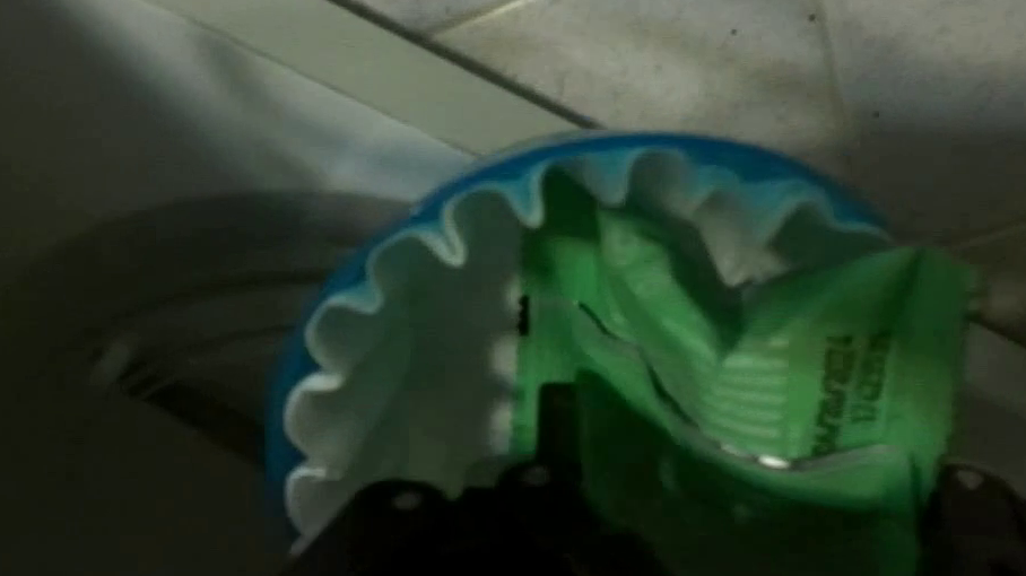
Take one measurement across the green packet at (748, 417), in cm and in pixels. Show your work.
Real size ≈ 7.1 cm
Edge pixels: (518, 377), (942, 452)
Size in the image = √((942 - 518)² + (452 - 377)²) = 431 px
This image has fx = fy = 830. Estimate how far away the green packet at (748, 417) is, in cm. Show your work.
Depth = focal length × real size / size in the image = 830 × 7.1 / 431 = 13.7 cm
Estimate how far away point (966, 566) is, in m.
0.096
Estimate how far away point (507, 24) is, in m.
0.202
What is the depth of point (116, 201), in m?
0.181
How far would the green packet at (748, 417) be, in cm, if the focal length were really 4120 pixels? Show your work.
Depth = focal length × real size / size in the image = 4120 × 7.1 / 431 = 67.9 cm
